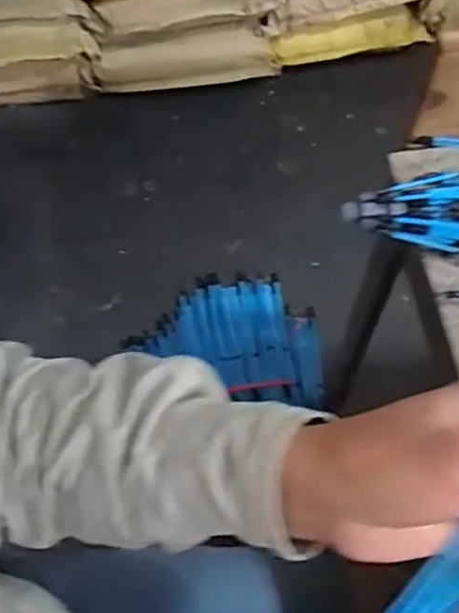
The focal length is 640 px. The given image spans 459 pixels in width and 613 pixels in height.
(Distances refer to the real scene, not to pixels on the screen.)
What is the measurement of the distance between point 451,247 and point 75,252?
1.05m

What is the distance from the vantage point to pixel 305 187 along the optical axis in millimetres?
1319

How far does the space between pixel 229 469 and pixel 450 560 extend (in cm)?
9.5

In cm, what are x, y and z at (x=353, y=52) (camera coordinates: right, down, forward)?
(28.8, -59.4, 149.3)

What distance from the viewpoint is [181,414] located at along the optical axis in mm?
300

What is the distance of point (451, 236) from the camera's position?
41.5cm

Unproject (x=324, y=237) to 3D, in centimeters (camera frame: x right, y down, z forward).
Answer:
(18.7, -13.7, 127.5)

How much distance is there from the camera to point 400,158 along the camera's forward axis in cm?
46.6

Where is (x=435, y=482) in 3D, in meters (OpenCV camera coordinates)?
(0.072, 0.062, 0.229)

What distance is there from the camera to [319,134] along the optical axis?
1462 mm

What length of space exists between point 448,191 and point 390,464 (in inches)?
9.21

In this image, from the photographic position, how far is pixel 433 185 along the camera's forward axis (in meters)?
0.42

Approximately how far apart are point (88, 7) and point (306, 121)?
53.0 cm

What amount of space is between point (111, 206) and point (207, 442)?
116.2 cm

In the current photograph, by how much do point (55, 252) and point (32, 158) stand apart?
0.766 feet

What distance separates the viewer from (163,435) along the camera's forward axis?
29.2 centimetres

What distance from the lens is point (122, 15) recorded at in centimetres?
133.2

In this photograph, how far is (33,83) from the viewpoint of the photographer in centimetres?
142.9
